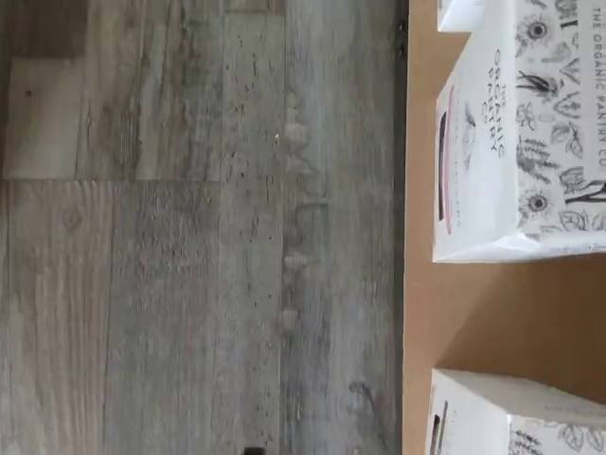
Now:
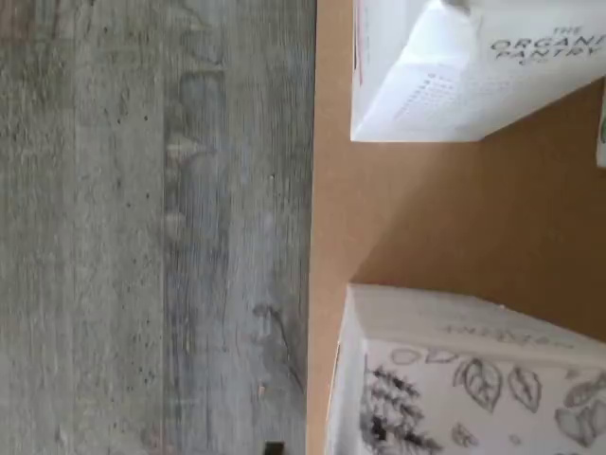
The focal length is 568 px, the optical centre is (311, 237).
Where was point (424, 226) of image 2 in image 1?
[489, 325]
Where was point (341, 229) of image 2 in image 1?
[427, 327]
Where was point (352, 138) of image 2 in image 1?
[433, 261]
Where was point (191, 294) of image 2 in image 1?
[302, 373]
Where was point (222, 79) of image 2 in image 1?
[326, 208]
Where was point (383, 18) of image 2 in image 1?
[477, 213]
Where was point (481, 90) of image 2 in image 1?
[538, 254]
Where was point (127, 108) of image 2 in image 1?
[256, 231]
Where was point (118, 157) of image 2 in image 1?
[249, 267]
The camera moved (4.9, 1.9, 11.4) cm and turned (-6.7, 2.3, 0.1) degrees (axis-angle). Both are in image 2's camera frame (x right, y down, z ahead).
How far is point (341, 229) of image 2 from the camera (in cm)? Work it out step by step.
Same point in image 1: (427, 327)
Lens distortion: small
Without the rotation = (427, 327) rotated by (6.7, -2.3, -0.1) degrees = (402, 259)
Parallax in x = 402 − 341 = 61 px
Pixels from centre = 402 − 311 = 91 px
Depth = (focal length × move right − pixels from centre × move ahead) ÷ parallax = (568 × 4.9 − 91 × 11.4) ÷ 61 = (2783.2 − 1037.4) ÷ 61 = 1745.8 ÷ 61 = 28.6 cm
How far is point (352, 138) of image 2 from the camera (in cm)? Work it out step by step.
Same point in image 1: (433, 261)
Lens distortion: small
Without the rotation = (433, 261) rotated by (6.7, -2.3, -0.1) degrees = (410, 194)
Parallax in x = 410 − 352 = 58 px
Pixels from centre = 410 − 311 = 99 px
Depth = (focal length × move right − pixels from centre × move ahead) ÷ parallax = (568 × 4.9 − 99 × 11.4) ÷ 58 = (2783.2 − 1128.6) ÷ 58 = 1654.6 ÷ 58 = 28.5 cm
